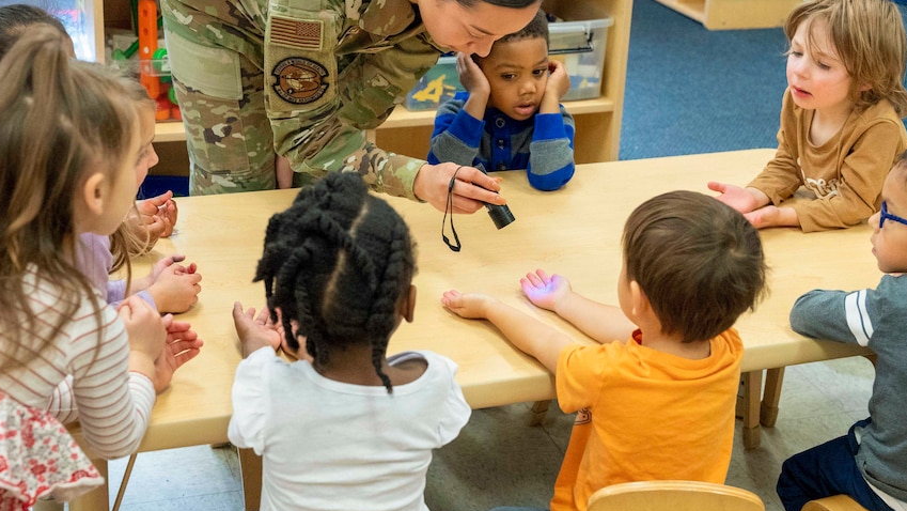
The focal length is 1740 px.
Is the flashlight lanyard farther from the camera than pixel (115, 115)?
yes
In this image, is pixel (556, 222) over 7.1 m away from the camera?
no
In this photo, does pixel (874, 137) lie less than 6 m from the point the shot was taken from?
yes
